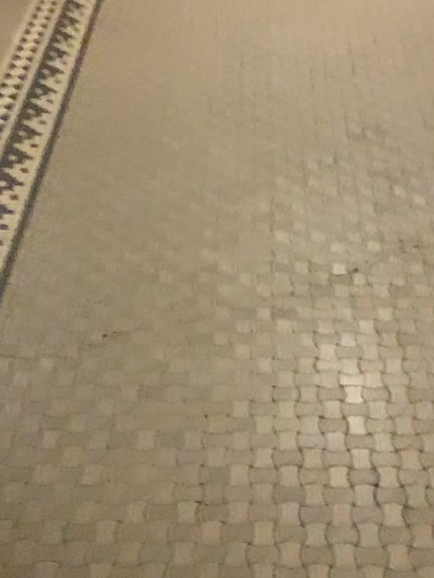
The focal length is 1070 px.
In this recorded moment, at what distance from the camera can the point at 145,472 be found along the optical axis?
1.71 m

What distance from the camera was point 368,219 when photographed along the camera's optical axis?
7.62 ft

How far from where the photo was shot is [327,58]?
3.03 meters

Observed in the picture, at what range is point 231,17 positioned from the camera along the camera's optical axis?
3287 millimetres

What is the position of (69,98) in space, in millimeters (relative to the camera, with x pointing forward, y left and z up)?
(2837, 391, 507)

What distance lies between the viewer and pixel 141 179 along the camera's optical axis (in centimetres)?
248

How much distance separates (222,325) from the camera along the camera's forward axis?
2.03 metres

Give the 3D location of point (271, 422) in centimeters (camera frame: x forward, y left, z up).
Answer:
(181, -9, -22)

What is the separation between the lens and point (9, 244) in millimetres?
2268

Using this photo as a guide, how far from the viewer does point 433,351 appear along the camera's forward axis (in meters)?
1.95

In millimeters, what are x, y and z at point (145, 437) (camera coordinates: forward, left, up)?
(1782, 118, -245)

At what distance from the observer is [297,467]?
1.72 metres
